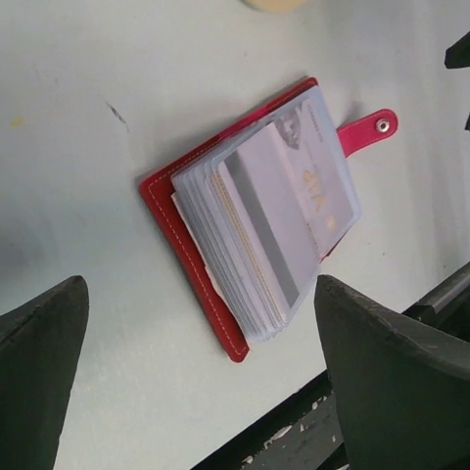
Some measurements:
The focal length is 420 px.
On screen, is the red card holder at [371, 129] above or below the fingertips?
Above.

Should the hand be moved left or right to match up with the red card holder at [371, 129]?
Right.

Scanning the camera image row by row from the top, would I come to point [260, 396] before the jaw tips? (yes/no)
No.

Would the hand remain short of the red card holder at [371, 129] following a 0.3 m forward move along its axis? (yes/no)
No.

